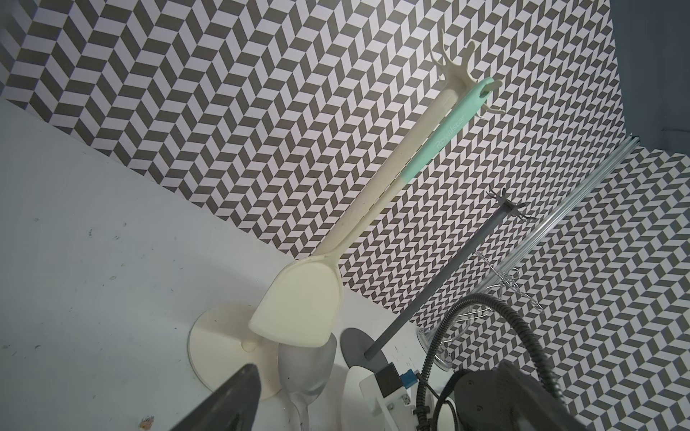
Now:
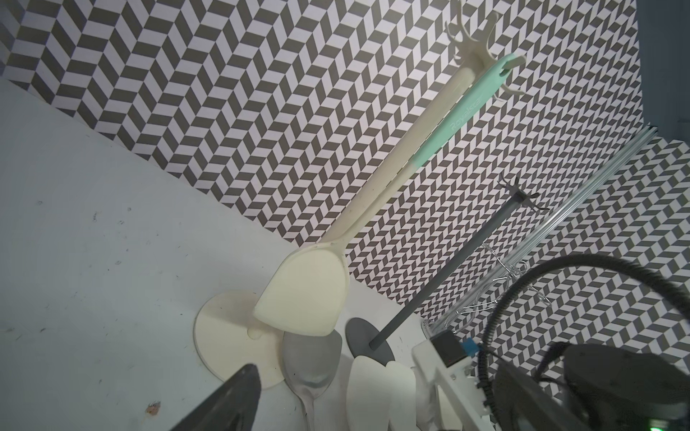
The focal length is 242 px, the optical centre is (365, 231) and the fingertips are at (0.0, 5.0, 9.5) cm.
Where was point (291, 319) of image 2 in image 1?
[286, 331]
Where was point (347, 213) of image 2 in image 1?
[340, 226]
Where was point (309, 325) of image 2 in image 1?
[304, 336]
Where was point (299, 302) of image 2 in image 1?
[292, 314]
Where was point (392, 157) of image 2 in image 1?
[383, 171]
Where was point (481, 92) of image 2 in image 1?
[462, 113]
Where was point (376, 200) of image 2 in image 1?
[368, 213]
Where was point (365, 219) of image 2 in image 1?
[357, 232]
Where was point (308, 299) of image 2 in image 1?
[301, 311]
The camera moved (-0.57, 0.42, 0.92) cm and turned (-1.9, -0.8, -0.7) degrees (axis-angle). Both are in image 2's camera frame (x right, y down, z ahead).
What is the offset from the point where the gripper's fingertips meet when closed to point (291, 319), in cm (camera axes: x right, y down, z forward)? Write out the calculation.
In image 1: (286, 331)
Lens distortion: small
Without the rotation = (286, 331) rotated by (1.9, 0.8, 0.7) degrees = (290, 320)
Disparity in x = 290 - 291 = -1 px, too small to triangulate
Estimated depth ≈ 25.8 cm
Right of the camera ≈ -8.0 cm
Down from the camera ≈ 8.9 cm
Offset = (right, down, depth) - fingertips = (-8.0, 8.9, 25.8) - (0.0, 5.0, 9.5) = (-8.0, 3.9, 16.3) cm
Between the fingers? no
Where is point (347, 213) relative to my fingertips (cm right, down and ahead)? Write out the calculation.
In image 1: (340, 226)
Lens distortion: small
Without the rotation = (340, 226) rotated by (1.9, 0.8, 0.7) degrees = (343, 218)
Disparity in y = 218 - 213 = 5 px, too small to triangulate
Estimated depth ≈ 26.1 cm
Right of the camera = (x - centre x) × depth / focal length = (347 - 365) × 26.1 / 242 = -1.9 cm
Down from the camera = (y - centre y) × depth / focal length = (213 - 231) × 26.1 / 242 = -1.9 cm
Offset = (right, down, depth) - fingertips = (-1.9, -1.9, 26.1) - (0.0, 5.0, 9.5) = (-1.9, -6.9, 16.6) cm
Between the fingers? no
